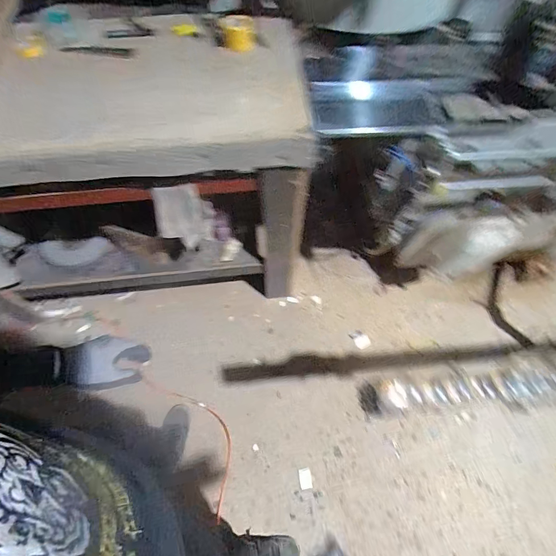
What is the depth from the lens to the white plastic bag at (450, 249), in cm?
120.1
